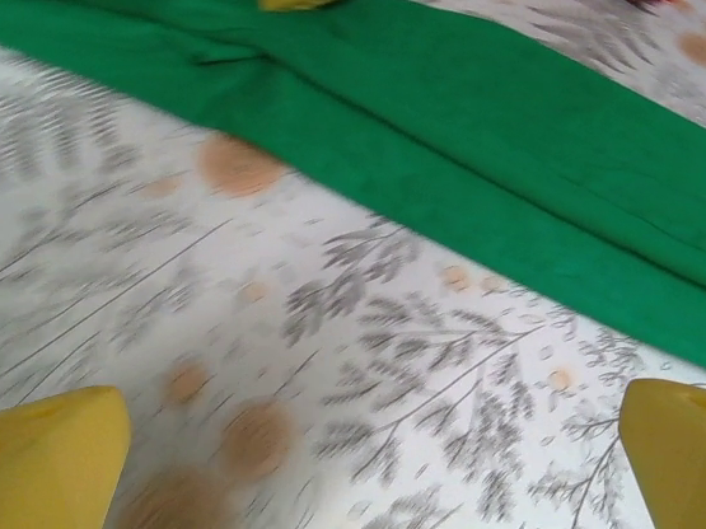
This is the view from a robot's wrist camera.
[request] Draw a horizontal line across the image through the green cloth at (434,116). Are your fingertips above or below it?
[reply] In the image, the fingertips are below the green cloth at (434,116).
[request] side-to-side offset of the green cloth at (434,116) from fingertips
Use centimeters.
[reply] Should be 3.9 cm to the right.
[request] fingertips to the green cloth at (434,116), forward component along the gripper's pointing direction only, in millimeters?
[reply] 222 mm more.
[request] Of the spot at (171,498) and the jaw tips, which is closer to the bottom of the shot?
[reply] The spot at (171,498) is nearer the bottom of the shot than the jaw tips.
